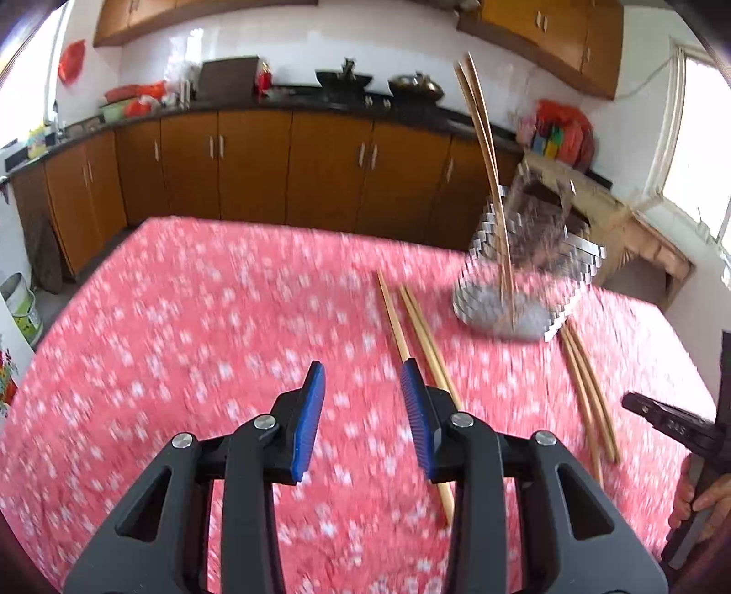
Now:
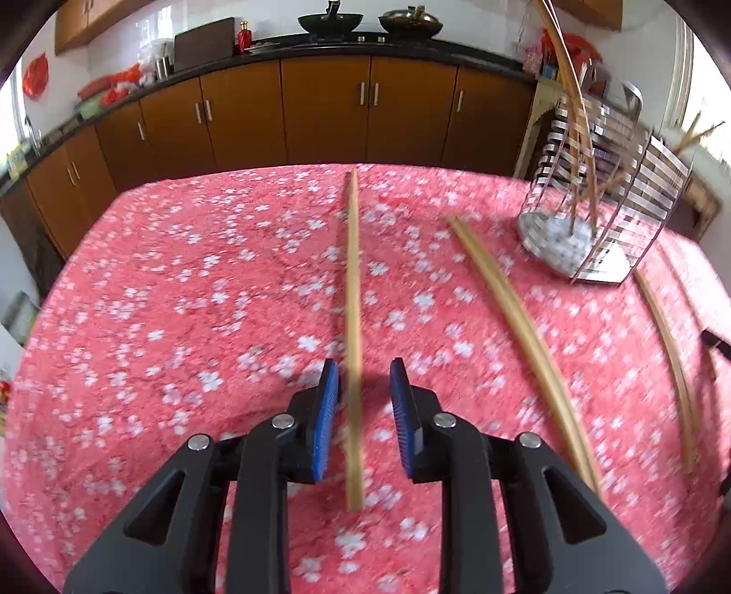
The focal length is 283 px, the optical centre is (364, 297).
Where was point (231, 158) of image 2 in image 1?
[234, 197]
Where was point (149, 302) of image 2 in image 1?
[180, 314]
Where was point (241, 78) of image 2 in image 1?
[255, 122]
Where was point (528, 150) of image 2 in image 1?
hidden
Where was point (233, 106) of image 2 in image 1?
[243, 148]
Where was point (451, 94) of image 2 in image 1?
[442, 163]
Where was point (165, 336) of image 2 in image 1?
[193, 339]
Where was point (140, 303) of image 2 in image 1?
[173, 314]
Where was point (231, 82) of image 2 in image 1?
[245, 125]
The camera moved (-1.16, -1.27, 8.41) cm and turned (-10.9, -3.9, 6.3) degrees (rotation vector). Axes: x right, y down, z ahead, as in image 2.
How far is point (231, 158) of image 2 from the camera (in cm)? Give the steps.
Same point in image 1: (234, 197)
Lens distortion: too large to triangulate
Depth by eye ≈ 113.4 cm
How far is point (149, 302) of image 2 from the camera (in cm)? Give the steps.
Same point in image 1: (180, 314)
Lens distortion: too large to triangulate
Depth by eye ≈ 14.6 cm
